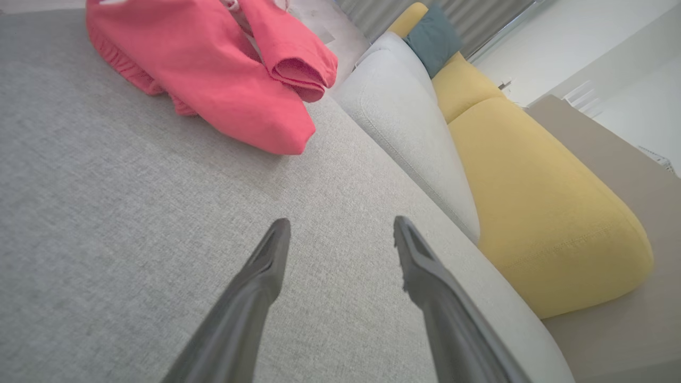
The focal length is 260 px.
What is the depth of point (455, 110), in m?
1.617
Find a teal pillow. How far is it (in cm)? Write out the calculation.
Position in the image: (433, 40)
Edges: (420, 20), (447, 59)
Size in pixels = √((447 - 420)² + (59 - 20)²) = 47 px
True size ≈ 42.4 cm
Depth = focal length × true size / size in pixels = 260 × 42.4 / 47 = 234.6 cm
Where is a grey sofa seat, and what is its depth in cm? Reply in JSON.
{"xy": [142, 200], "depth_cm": 14.0}
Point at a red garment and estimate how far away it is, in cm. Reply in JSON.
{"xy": [173, 44], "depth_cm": 14.6}
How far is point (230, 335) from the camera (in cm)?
6.0
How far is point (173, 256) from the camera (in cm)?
13.7
